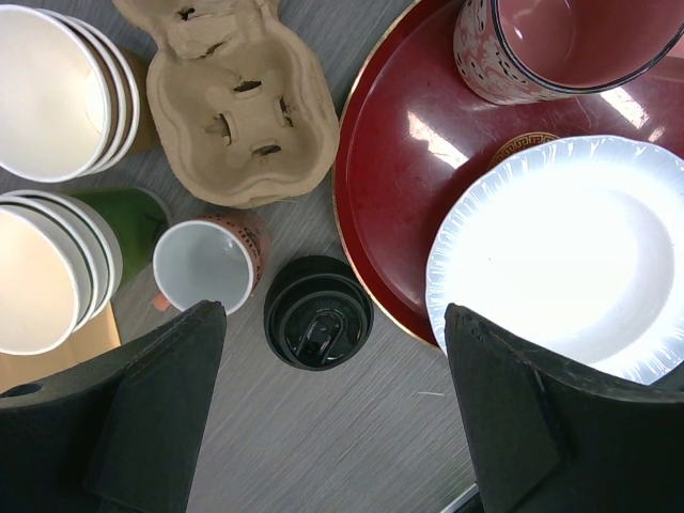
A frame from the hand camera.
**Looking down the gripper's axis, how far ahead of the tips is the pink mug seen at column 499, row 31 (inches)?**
4.5 in forward.

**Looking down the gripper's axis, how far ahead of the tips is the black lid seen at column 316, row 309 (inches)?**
3.6 in forward.

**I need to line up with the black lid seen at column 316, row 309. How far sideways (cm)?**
Roughly 1.6 cm to the left.

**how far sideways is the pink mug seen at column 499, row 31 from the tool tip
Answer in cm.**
7.4 cm to the right, more or less.

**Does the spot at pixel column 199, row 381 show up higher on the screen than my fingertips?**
No.

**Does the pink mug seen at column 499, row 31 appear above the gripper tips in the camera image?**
Yes.

